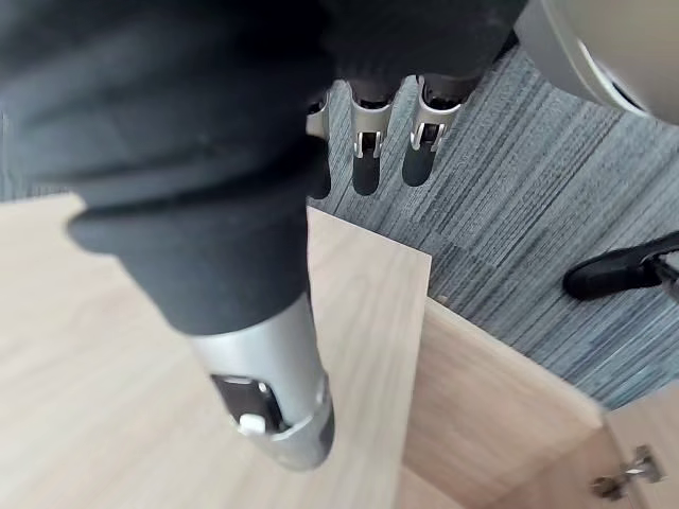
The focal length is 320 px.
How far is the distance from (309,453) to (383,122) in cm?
14.1

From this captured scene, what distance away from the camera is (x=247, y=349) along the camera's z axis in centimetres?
5.8

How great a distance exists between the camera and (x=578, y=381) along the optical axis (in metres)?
0.605

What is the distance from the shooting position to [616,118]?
1.504 ft

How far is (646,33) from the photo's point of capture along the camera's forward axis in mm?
119

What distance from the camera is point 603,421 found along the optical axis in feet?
1.820

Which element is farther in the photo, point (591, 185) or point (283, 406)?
point (591, 185)

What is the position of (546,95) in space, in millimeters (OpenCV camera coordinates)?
(323, -252, 474)

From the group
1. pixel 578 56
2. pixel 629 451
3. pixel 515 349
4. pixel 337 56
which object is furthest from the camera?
pixel 515 349

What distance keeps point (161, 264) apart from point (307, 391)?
0.134 feet

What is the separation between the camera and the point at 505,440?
2.011 ft

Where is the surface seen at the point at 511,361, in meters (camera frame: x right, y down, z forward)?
(0.335, 0.174, 0.587)

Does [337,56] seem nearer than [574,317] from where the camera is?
Yes

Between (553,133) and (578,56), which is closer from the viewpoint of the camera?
(578,56)

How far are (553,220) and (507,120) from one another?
0.586ft

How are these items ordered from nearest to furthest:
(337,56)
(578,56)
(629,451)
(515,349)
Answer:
1. (337,56)
2. (578,56)
3. (629,451)
4. (515,349)

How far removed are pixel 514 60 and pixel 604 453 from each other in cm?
63.6

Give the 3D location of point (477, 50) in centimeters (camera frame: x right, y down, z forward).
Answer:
(3.1, -4.5, 6.6)

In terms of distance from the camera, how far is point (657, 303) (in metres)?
0.522

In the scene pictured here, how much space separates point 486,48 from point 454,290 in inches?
23.52

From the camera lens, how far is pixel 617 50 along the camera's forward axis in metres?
0.136

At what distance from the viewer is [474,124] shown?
516 millimetres

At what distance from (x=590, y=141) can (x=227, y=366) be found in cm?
62.1
